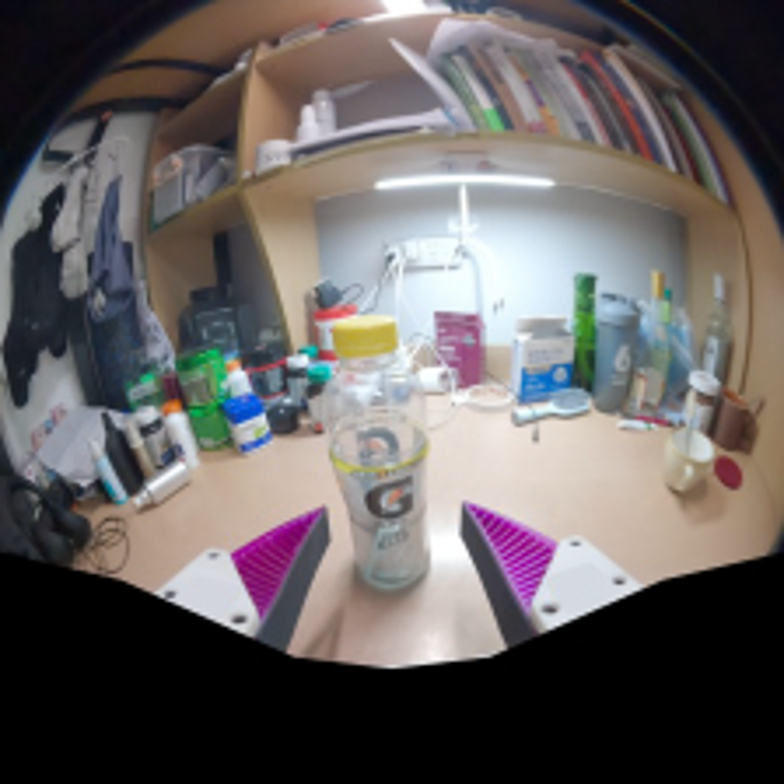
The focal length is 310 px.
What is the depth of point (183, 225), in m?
0.523
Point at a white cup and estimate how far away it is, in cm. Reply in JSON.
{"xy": [274, 152], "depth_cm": 36.3}
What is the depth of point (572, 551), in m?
0.081
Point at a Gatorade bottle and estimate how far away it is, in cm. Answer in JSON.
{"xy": [372, 411], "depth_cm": 17.4}
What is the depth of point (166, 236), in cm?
54.2
